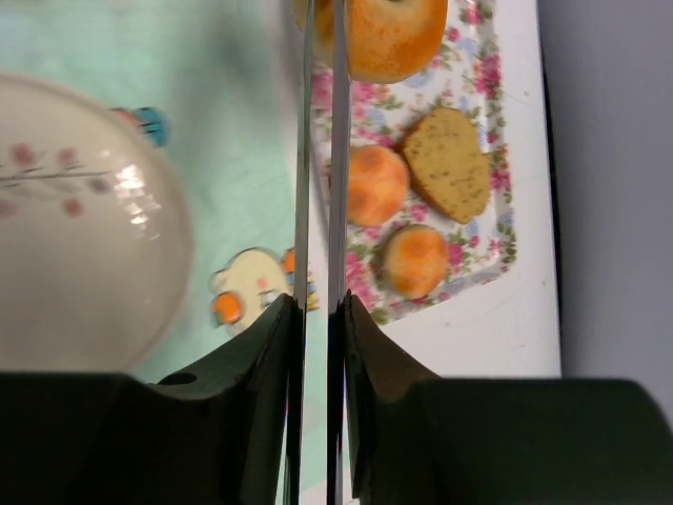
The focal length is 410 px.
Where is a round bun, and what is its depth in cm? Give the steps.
Position in the image: (416, 253)
Edge pixels: (390, 285), (440, 235)
Size in pixels = sqrt((440 - 390)**2 + (285 - 235)**2) = 71 px
Real size ~ 6.4 cm
Depth = focal length * real size / size in pixels = 410 * 6.4 / 71 = 37.0 cm
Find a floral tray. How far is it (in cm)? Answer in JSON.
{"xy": [461, 78], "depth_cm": 39.8}
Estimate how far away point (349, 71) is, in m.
0.204
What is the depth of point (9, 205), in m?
0.248
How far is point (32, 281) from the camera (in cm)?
25.8
